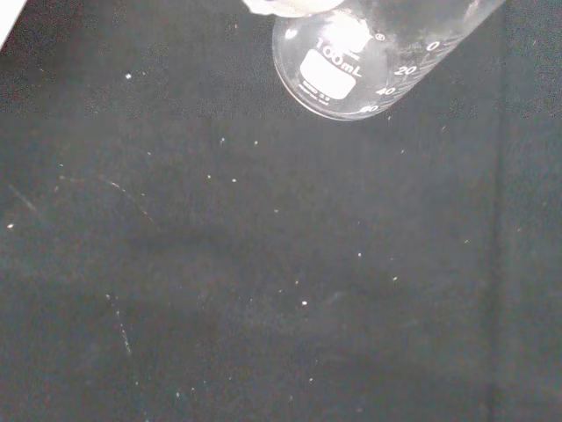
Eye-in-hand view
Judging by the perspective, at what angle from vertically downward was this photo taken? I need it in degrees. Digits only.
24
